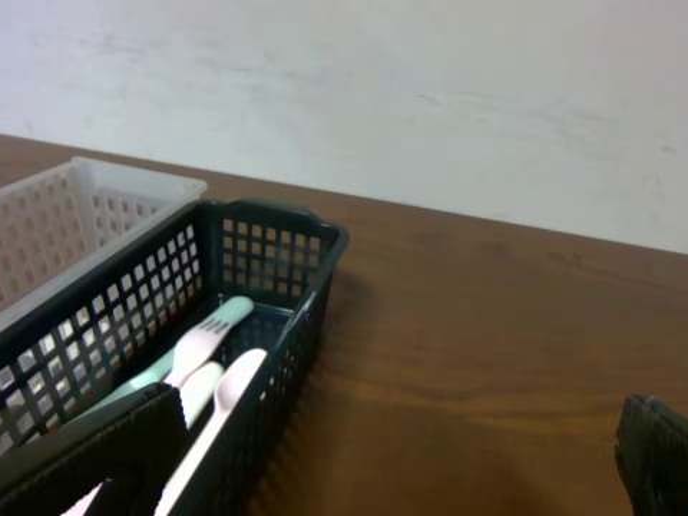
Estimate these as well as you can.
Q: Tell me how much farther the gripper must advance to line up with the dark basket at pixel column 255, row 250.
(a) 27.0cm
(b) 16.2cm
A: a
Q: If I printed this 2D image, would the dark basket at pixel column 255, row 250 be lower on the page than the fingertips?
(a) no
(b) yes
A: a
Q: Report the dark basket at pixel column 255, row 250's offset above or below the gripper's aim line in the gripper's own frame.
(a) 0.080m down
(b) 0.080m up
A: a
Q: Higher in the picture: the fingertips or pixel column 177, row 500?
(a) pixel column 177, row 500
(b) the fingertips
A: b
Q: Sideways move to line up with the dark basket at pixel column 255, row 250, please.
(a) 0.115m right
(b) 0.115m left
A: b
